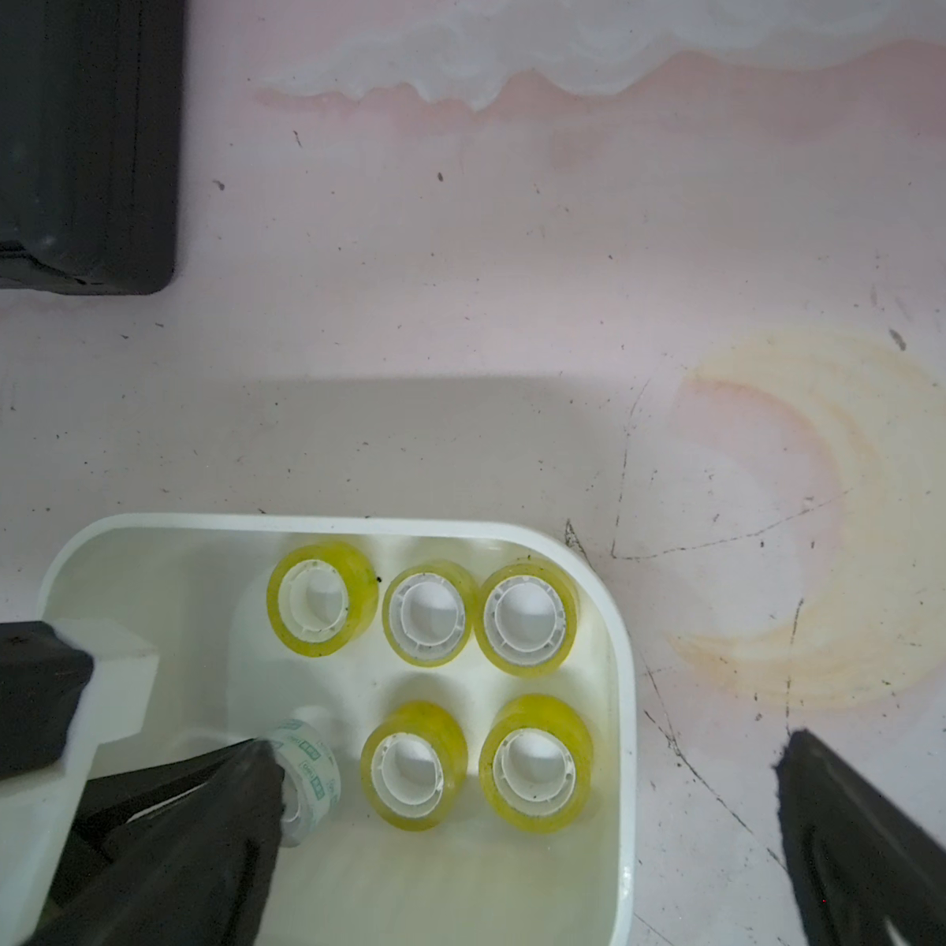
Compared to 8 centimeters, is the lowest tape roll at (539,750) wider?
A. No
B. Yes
A
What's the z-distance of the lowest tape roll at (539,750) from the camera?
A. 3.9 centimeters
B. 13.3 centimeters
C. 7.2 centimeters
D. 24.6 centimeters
D
